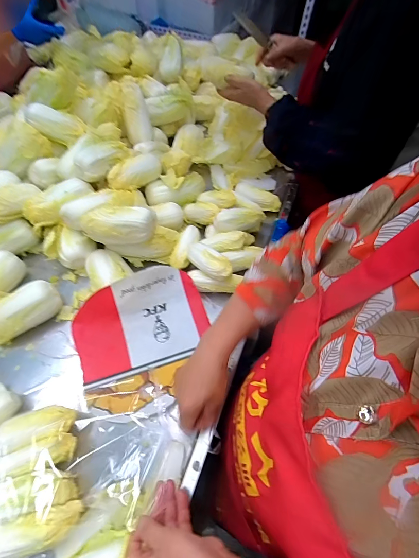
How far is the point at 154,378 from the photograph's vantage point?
1.734ft

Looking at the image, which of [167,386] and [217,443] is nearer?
[217,443]

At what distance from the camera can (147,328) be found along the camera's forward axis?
0.57m

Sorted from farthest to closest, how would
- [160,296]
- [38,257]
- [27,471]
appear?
[38,257], [160,296], [27,471]

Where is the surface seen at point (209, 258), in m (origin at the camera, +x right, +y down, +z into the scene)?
(0.001, -0.040, 0.571)

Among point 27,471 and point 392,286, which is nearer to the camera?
point 392,286

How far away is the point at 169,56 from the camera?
2.839 feet

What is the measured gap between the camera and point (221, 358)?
0.39 m

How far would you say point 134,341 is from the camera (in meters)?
0.56

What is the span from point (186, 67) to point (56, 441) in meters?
1.04

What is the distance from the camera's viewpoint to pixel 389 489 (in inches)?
6.85

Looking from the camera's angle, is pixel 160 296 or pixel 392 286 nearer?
pixel 392 286

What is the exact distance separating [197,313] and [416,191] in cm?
43.5

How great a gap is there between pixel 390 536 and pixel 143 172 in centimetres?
71.8

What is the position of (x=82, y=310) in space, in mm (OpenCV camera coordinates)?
(-239, 60, 547)

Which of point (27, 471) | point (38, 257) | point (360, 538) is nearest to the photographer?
point (360, 538)

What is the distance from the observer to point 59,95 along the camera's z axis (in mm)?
735

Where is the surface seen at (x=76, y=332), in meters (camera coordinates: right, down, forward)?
(-0.249, 0.101, 0.547)

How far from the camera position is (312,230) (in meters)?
0.36

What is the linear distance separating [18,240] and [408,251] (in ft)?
2.36

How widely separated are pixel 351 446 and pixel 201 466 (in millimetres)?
310

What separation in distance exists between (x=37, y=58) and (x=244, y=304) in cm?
173.1

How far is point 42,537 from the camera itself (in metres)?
0.37
